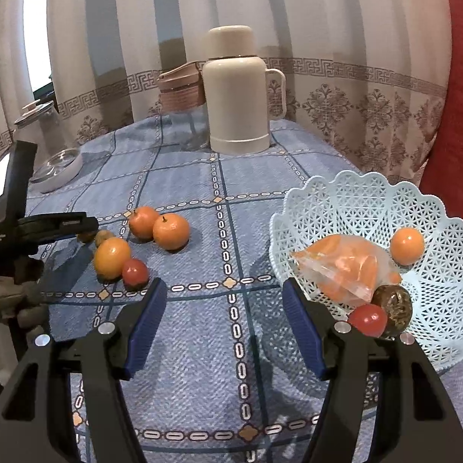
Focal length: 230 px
With x increasing rightward, is the step dx from the image centre to the dark wrinkled fruit at (x=394, y=299) positive?
=> yes
If the camera rolled a half turn around its lens axis, which side of the image would the dark wrinkled fruit at (x=394, y=299) be on, right or left?
=> left
Does the dark wrinkled fruit at (x=394, y=299) fail to be nearer the camera than the small orange fruit at (x=171, y=229)?
=> no
Suppose a laser rangefinder on the camera measures both. Which reflection returns sooner, the dark wrinkled fruit at (x=394, y=299) or the small orange fruit at (x=171, y=229)?
=> the dark wrinkled fruit
